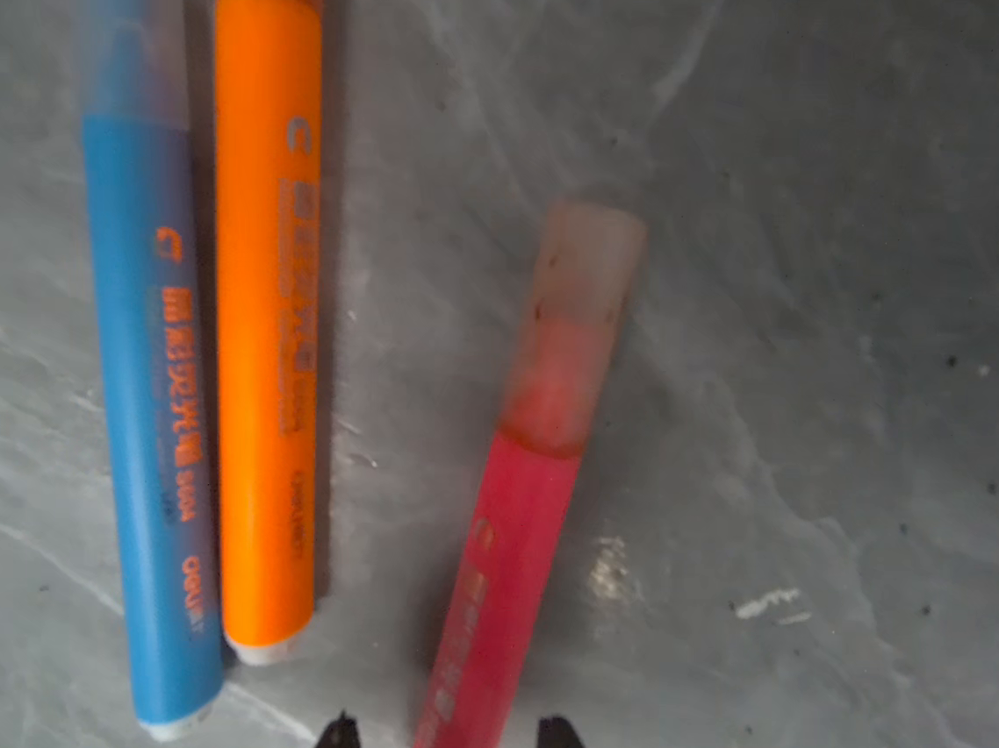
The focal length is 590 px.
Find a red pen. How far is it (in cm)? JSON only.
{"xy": [484, 633], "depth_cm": 10.0}
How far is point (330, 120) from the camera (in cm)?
9.5
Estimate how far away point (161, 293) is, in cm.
9.1
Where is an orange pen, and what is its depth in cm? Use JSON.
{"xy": [267, 315], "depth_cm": 9.0}
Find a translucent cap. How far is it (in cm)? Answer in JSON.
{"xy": [576, 332], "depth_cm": 9.1}
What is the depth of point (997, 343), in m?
0.101
